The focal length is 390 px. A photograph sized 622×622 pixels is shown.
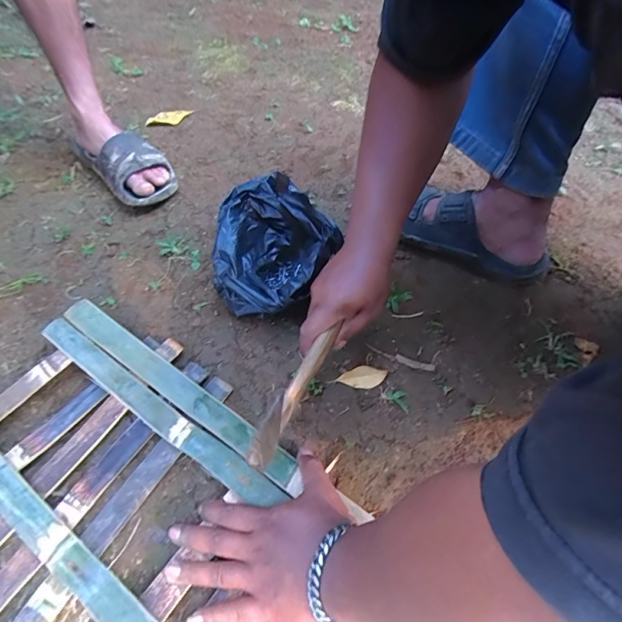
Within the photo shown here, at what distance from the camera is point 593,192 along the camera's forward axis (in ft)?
2.380

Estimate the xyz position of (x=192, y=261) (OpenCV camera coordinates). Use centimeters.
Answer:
(-18.7, -7.8, 61.8)

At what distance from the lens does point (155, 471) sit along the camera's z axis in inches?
16.60

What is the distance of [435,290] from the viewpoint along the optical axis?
0.585 metres

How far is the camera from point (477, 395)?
1.591ft

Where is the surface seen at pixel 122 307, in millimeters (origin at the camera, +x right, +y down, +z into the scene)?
(-275, -6, 573)

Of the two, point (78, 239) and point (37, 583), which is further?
point (78, 239)

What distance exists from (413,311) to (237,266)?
0.829 ft

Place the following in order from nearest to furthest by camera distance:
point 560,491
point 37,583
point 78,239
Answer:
point 560,491
point 37,583
point 78,239

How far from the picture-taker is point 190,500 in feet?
1.368

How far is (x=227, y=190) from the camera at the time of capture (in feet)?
2.391

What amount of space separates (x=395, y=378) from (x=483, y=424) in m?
0.113

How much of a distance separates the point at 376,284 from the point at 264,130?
1.882 feet

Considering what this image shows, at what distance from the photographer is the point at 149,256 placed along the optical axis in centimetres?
63.2

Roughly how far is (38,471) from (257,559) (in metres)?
0.267

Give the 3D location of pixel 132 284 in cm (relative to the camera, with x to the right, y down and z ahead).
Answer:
(-27.3, -4.1, 60.0)

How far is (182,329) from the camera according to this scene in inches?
21.54

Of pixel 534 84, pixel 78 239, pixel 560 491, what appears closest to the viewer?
pixel 560 491

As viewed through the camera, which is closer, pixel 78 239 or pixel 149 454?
pixel 149 454

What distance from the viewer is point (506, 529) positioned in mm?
140

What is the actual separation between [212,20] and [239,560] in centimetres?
138.1

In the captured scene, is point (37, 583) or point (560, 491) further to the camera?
point (37, 583)

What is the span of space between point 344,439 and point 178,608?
22.3 cm
